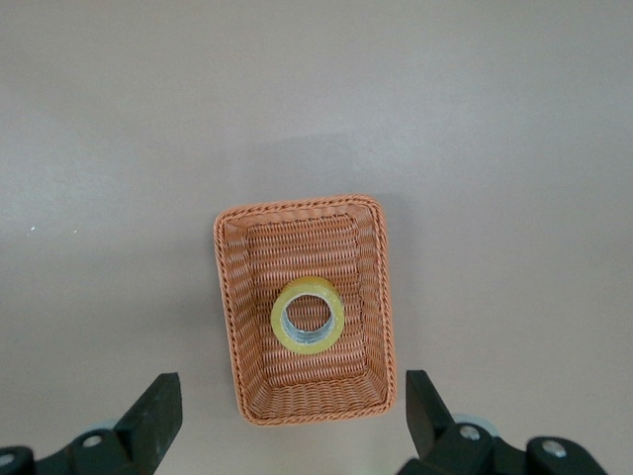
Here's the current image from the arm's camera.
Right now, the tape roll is 42.9 centimetres from the gripper tips.
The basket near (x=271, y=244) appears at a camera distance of 60.6 centimetres.
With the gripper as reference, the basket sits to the left.
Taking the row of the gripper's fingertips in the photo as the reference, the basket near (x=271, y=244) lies above it.
